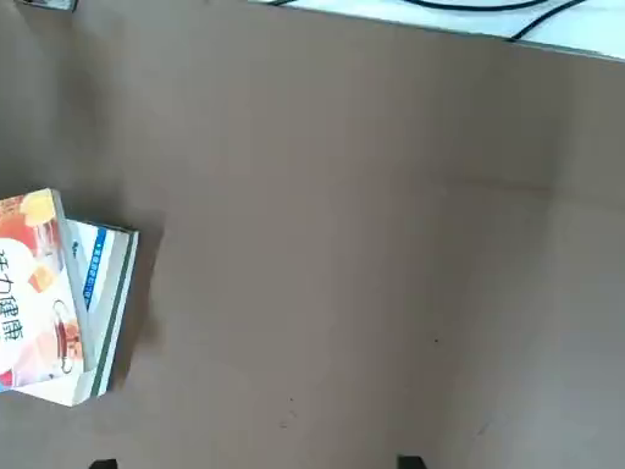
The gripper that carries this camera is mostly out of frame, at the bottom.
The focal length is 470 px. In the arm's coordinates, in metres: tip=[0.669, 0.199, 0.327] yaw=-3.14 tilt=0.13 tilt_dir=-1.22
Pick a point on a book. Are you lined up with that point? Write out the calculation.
Book: pixel (104, 250)
Spot straight below the gripper: (296, 352)
Offset right in the image ≈ -0.174 m
Offset up in the image ≈ 0.098 m
Image right, in the arm's axes = (cos(yaw), sin(yaw)) = (cos(-3.14), sin(-3.14)) = (-1.000, -0.002)
Image up, in the arm's axes = (-sin(yaw), cos(yaw)) = (0.002, -1.000)
Move = offset right × image right + offset up × image up = -0.174 × (-1.000, -0.002) + 0.098 × (0.002, -1.000) = (0.174, -0.098) m
Target = tip + move = (0.669, 0.199) + (0.174, -0.098) = (0.843, 0.101) m
Distance to move = √(0.174² + (-0.098)²) = 0.200 m
Lined up (within 0.02 m)? 0.200 ≥ 0.02, so no
